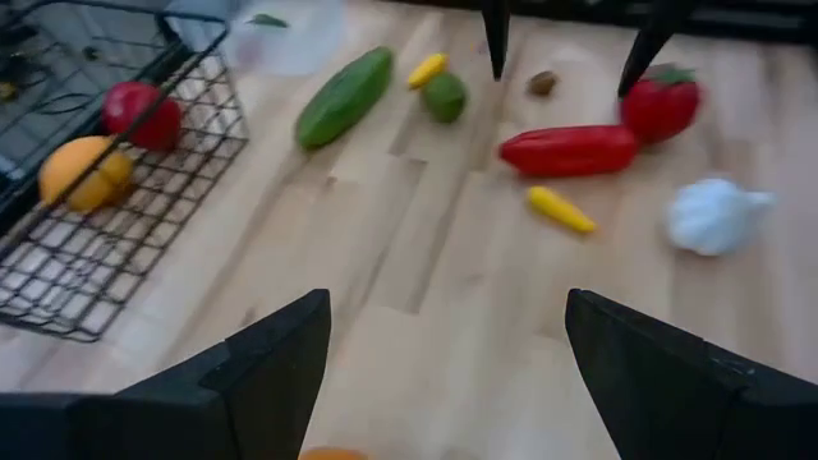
A curtain drawn across the picture starting from the right side would cover which first, the tomato seen at (660,102) or the cucumber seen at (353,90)?
=> the tomato
If you swept your gaze across the photo from one side edge to the other, which edge, right or left, should you start from to reach the tomato seen at (660,102) as early as possible?
=> right
To widen the gap between the red pepper seen at (578,151) and the cucumber by nudging only the cucumber, which side of the cucumber do you touch, right or left, in the camera's view?
=> right
Suppose the red pepper seen at (578,151) stays put and the gripper edges left from the camera's view. Does the gap between them shrink?
=> no
